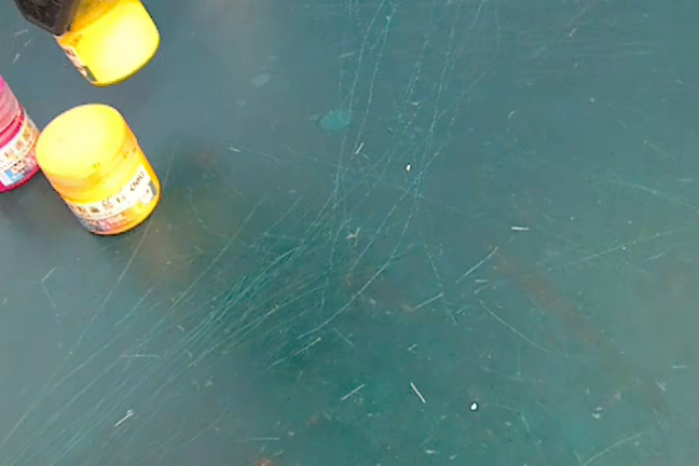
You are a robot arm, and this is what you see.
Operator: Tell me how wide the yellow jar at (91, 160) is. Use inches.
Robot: 1.2 in wide.
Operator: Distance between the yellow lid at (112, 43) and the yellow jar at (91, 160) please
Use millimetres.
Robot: ~39 mm
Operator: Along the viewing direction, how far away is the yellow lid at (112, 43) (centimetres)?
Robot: The depth is 25.2 cm.
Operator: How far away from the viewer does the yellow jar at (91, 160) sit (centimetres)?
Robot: I'd estimate 24.7 cm.
